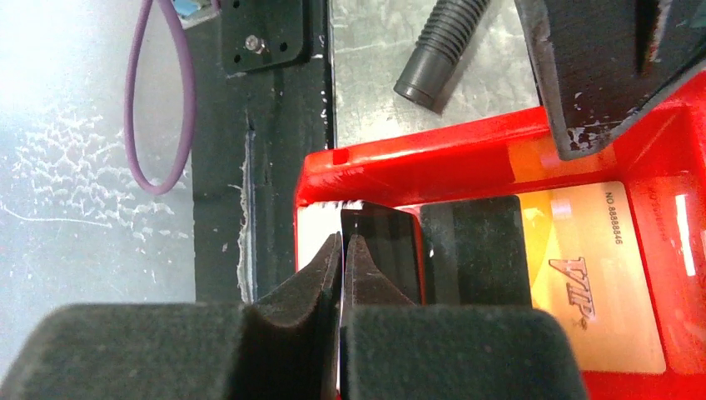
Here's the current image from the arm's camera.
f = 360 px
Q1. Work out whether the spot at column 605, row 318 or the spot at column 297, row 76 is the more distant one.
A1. The spot at column 297, row 76.

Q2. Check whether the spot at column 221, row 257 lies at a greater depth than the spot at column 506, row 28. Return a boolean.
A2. True

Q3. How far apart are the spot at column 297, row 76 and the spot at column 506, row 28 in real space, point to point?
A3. 13.4 centimeters.

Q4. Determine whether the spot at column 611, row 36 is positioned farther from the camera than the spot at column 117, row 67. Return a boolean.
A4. False

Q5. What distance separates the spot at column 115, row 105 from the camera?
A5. 32.4 centimeters.

